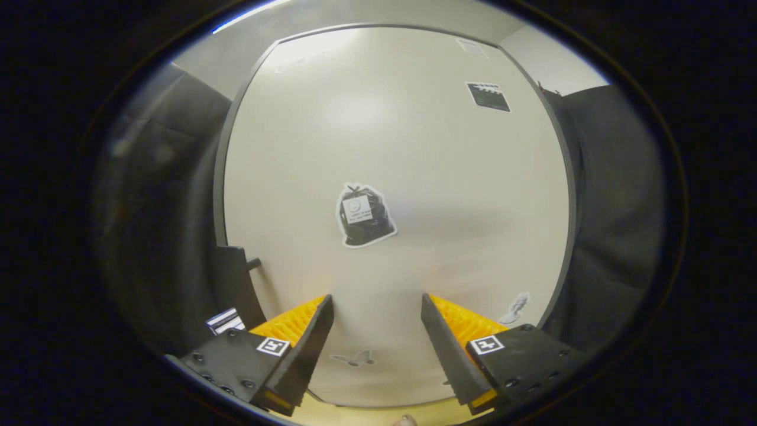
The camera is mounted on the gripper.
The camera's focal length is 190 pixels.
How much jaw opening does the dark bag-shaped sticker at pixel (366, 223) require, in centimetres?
4 centimetres
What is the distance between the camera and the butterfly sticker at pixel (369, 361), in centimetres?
15 centimetres
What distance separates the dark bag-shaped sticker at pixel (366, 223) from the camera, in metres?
0.15 metres
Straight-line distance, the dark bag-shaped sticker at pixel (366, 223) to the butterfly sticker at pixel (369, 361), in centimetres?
17 centimetres
